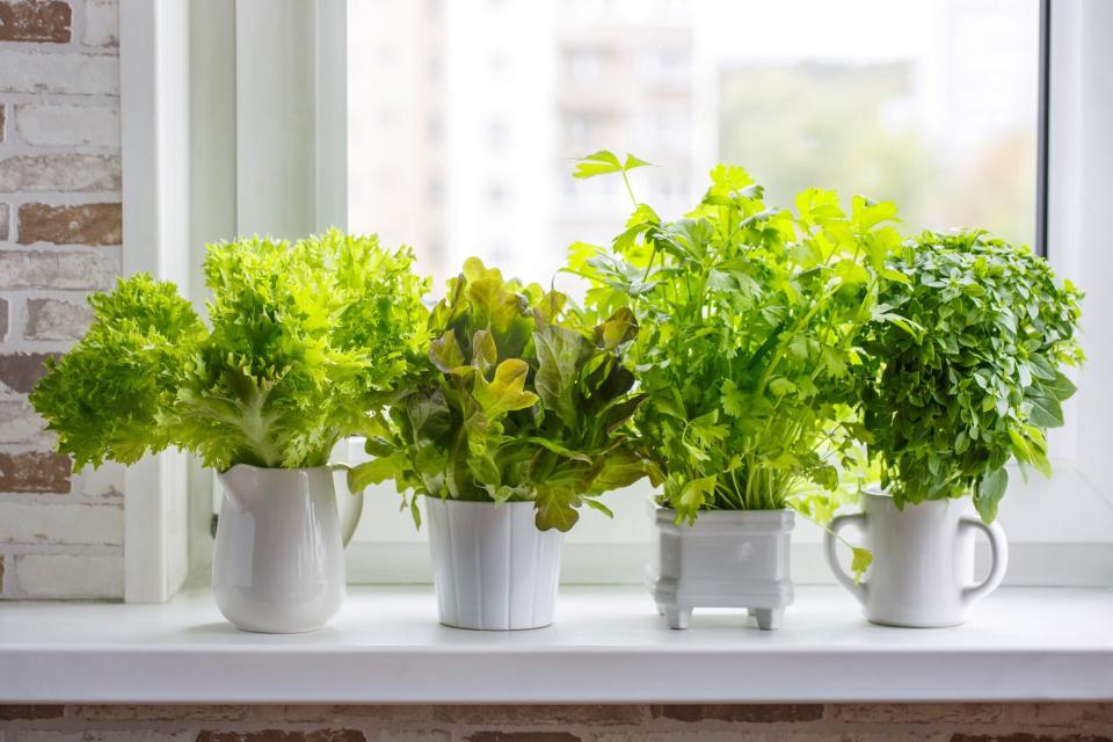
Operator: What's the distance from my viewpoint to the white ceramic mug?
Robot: 116.0 centimetres
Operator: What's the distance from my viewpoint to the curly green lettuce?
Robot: 104.3 centimetres
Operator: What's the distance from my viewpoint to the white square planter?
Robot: 114.2 centimetres
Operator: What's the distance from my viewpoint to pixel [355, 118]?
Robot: 133.7 centimetres
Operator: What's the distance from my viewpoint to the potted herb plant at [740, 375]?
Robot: 111.4 centimetres
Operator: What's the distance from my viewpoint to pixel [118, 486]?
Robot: 120.4 centimetres
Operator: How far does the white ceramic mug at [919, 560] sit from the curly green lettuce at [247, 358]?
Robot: 49.3 centimetres
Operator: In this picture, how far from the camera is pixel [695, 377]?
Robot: 111.1 centimetres
